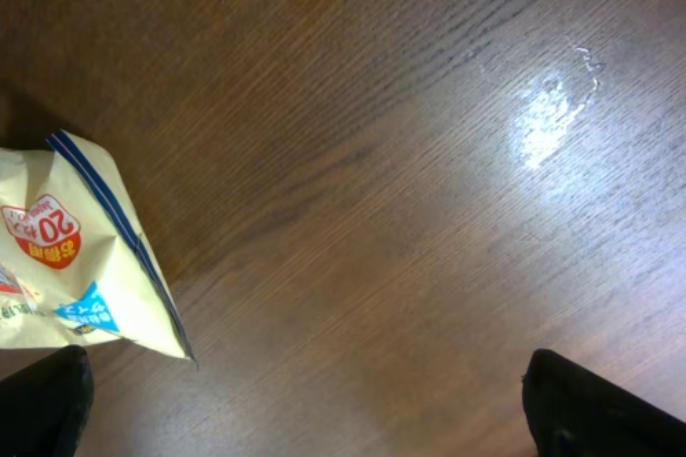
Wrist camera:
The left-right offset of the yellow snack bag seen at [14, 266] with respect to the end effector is 12.6 cm left.
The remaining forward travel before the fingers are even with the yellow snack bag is 9.0 cm.
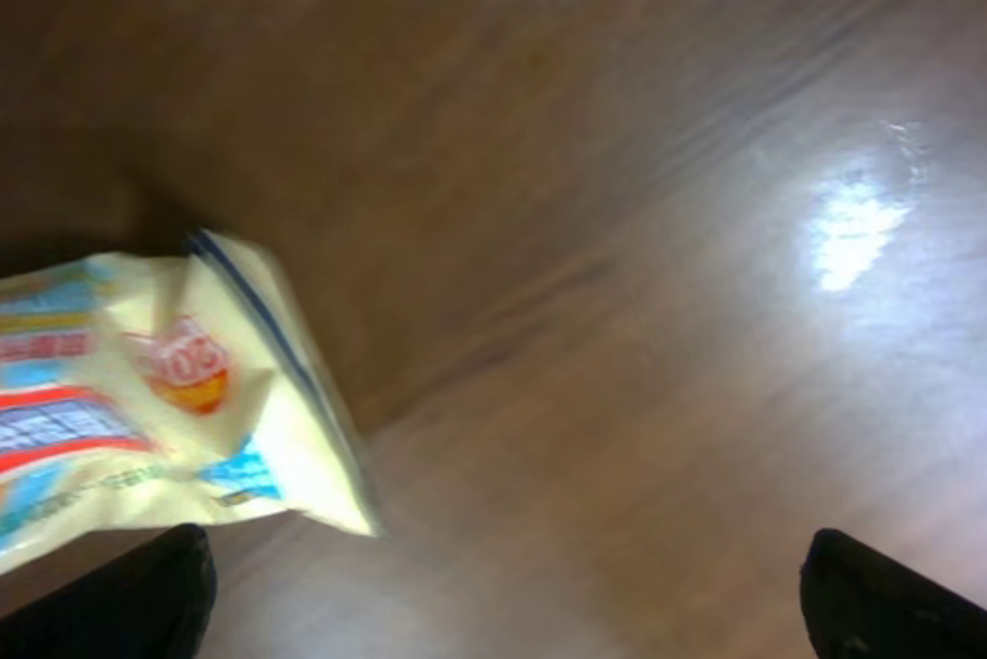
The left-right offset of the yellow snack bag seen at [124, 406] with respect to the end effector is 12.2 cm left.
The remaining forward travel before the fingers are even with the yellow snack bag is 9.4 cm.
